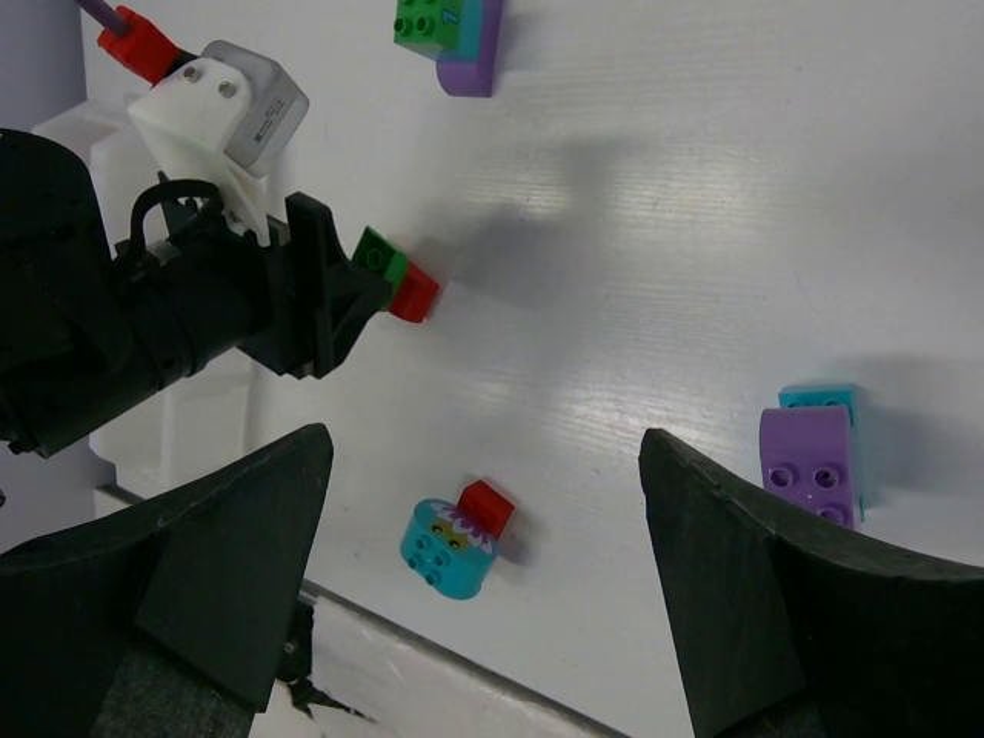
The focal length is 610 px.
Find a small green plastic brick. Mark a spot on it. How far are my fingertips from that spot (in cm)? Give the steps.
Where the fingertips would meet: pixel (481, 441), depth ≈ 14.9 cm
Small green plastic brick: pixel (428, 23), depth ≈ 31.9 cm
Ahead = object depth - fingertip depth = 31.9 - 14.9 = 17.0 cm
Right of the fingertips ≈ -3.5 cm
Down from the fingertips ≈ -20.1 cm
Straight-line distance = √(ahead² + right² + down²) = √(17.0² + (-3.5)² + (-20.1)²) = 26.6 cm
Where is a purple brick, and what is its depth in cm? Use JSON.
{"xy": [804, 442], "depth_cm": 23.7}
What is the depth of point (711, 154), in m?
0.308
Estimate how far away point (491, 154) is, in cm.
37.8
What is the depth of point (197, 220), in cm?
25.6
